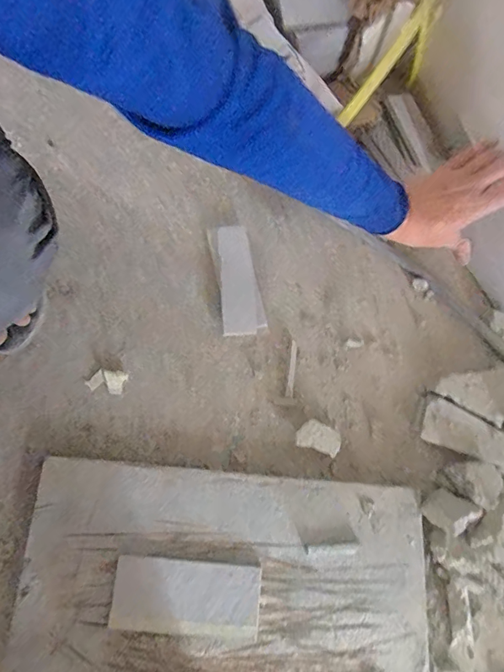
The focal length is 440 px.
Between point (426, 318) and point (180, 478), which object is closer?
point (180, 478)

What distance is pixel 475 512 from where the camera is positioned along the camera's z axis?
47.4cm

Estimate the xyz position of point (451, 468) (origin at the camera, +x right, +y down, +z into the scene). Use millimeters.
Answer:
(224, 149, 488)

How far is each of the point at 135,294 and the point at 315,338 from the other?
0.24 metres

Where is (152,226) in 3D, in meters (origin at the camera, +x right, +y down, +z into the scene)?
(-0.138, -0.151, 0.602)

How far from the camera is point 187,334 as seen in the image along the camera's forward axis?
557 mm

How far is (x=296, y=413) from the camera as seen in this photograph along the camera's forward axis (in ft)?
1.73

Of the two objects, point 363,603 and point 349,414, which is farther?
point 349,414

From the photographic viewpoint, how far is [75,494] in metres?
0.48

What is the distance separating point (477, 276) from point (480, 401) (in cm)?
16.6

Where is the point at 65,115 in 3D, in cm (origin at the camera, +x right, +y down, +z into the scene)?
(-26.6, -31.5, 62.1)

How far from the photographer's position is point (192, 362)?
54.7 centimetres

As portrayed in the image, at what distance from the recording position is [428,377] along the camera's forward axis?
543 mm

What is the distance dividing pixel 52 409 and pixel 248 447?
0.24 meters

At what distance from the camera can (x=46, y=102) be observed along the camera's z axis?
2.011ft

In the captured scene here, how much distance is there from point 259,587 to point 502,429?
0.33 m

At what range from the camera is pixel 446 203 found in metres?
0.50

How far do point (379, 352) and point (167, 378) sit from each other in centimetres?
26.9

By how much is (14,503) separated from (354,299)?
478 mm

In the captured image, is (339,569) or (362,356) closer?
(339,569)

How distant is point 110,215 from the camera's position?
0.60m
